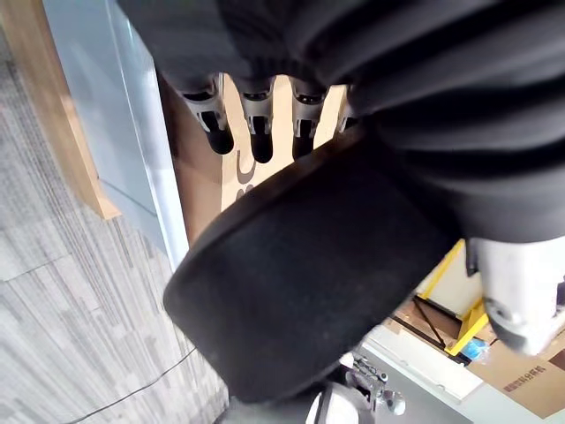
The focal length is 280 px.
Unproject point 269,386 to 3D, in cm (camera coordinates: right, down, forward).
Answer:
(-0.6, 5.2, 9.0)

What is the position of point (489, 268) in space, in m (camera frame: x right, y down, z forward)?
(0.057, 0.012, 0.079)

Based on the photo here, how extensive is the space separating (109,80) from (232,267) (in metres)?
0.367

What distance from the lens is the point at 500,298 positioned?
84 mm

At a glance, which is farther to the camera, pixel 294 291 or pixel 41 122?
pixel 41 122

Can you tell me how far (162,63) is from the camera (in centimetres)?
8.6

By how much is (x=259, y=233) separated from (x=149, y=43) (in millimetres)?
64

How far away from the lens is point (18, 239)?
2.108 feet

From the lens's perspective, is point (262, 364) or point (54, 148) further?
point (54, 148)

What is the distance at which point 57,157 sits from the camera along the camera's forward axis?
24.22 inches

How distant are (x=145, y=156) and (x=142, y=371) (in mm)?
1216

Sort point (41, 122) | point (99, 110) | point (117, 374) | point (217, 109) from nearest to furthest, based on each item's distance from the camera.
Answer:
point (217, 109) < point (99, 110) < point (41, 122) < point (117, 374)

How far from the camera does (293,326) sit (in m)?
0.087

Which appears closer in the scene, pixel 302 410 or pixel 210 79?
pixel 210 79

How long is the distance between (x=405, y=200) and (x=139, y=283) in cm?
107.9

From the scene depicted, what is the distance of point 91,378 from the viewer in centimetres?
99.6

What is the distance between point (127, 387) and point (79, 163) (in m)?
1.066

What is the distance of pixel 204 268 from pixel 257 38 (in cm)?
7.2

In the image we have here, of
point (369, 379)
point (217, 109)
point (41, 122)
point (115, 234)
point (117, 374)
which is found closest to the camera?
point (217, 109)

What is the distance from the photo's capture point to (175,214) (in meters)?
0.377

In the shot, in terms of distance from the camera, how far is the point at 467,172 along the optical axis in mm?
62

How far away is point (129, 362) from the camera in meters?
1.122

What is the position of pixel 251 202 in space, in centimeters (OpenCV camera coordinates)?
(-1.3, -0.9, 9.5)
